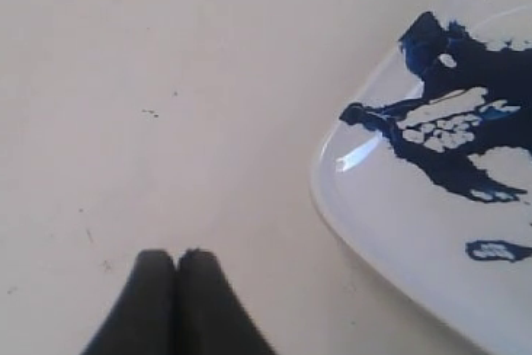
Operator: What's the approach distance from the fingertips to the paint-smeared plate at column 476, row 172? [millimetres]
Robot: roughly 155 millimetres
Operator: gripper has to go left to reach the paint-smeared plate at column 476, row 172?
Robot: no
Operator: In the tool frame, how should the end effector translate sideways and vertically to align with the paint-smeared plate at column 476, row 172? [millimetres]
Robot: right: 119 millimetres; down: 49 millimetres
